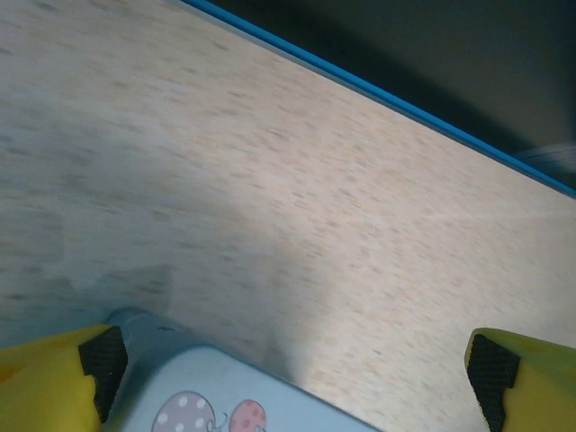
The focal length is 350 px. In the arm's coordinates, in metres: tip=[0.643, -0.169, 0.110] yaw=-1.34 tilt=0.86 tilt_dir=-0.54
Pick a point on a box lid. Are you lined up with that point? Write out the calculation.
Box lid: at (243, 405)
Spot straight below the gripper: (172, 303)
Gap right in the image ~ -0.006 m (measured in the arm's xy plane; from this camera angle, the point appears right of the landing spot)
Gap up in the image ~ -0.020 m
Image right, in the arm's axes = (cos(yaw), sin(yaw)) = (cos(-1.34), sin(-1.34)) = (0.229, -0.973)
Image up, in the arm's axes = (-sin(yaw), cos(yaw)) = (0.973, 0.229)
Move = gap right * image right + gap up * image up = -0.006 * (0.229, -0.973) + (-0.020) * (0.973, 0.229) = (-0.021, 0.001) m
Goal = tip + move = (0.643, -0.169) + (-0.021, 0.001) = (0.622, -0.168) m
Length of the move = sqrt((-0.021)**2 + 0.001**2) = 0.021 m
Lined up (within 0.02 m)? 0.021 >= 0.02, so no
